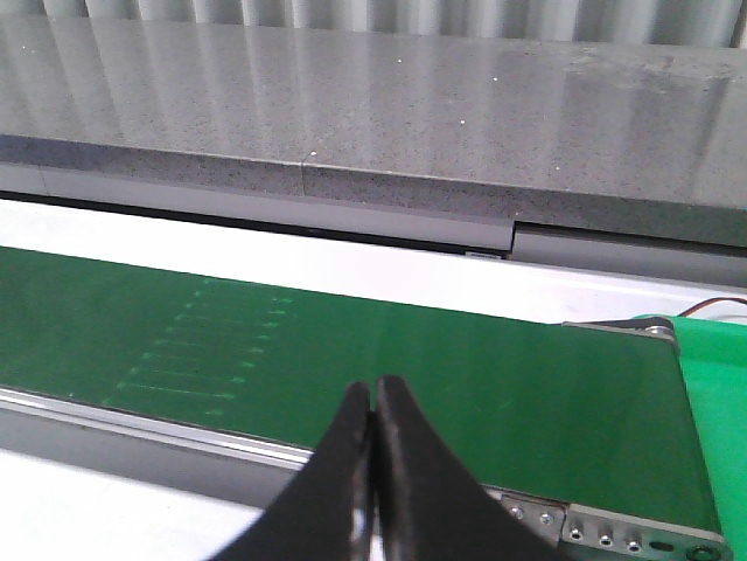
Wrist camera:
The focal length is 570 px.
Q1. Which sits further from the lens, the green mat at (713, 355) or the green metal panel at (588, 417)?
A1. The green mat.

